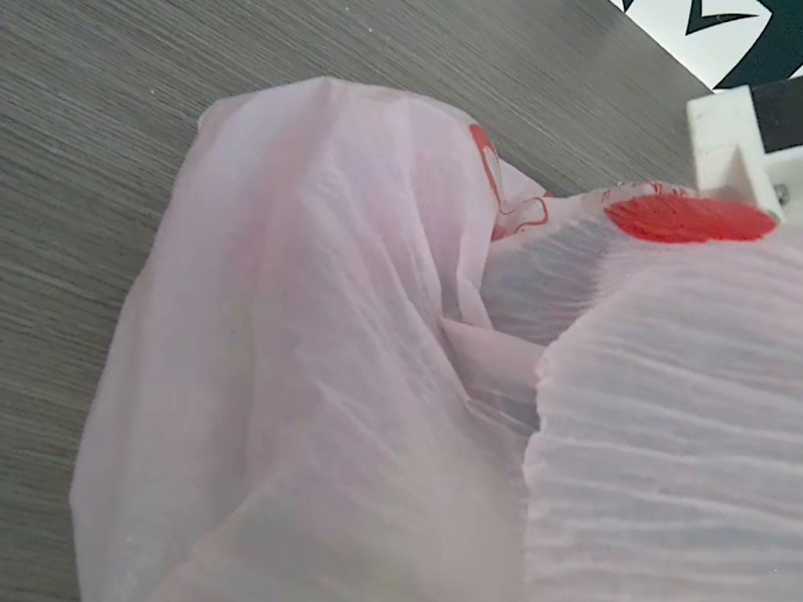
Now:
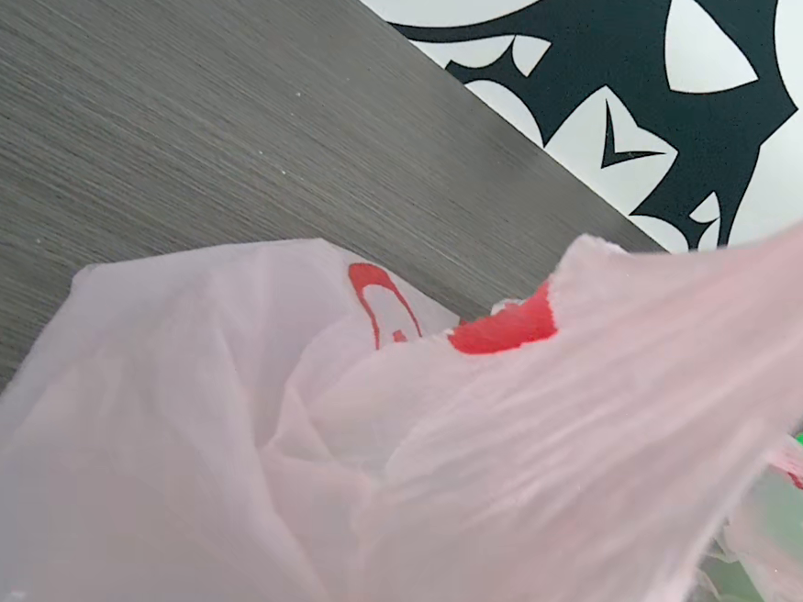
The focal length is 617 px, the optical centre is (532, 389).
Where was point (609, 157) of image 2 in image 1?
[695, 21]
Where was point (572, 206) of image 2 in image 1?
[655, 75]
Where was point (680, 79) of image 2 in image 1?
out of view
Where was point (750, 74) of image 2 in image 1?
out of view
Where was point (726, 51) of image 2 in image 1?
out of view
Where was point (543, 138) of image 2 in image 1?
out of view
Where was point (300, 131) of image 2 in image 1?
out of view
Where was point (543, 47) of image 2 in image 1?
out of view
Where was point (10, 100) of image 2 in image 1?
out of view
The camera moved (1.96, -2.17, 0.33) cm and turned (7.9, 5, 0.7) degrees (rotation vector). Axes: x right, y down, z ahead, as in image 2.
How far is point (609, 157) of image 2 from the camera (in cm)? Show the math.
Same point in image 1: (695, 21)
Lens distortion: small, but non-square pixels can throw off triangulation
Depth by eye ≈ 66.5 cm
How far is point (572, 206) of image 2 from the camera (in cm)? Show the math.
Same point in image 1: (655, 75)
Lens distortion: small, but non-square pixels can throw off triangulation
Depth by eye ≈ 59.3 cm
